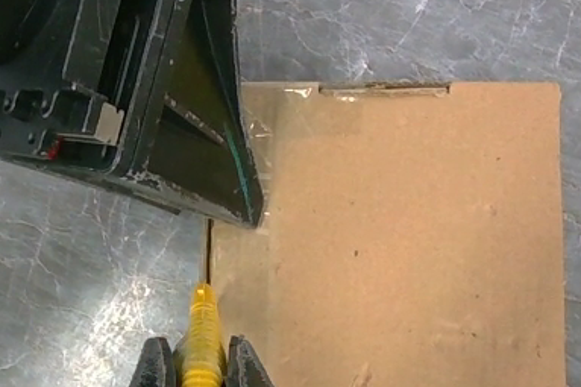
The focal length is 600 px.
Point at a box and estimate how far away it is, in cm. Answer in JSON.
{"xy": [414, 269], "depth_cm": 21.8}
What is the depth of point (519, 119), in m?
0.221
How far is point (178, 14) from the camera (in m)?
0.152
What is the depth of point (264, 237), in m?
0.225
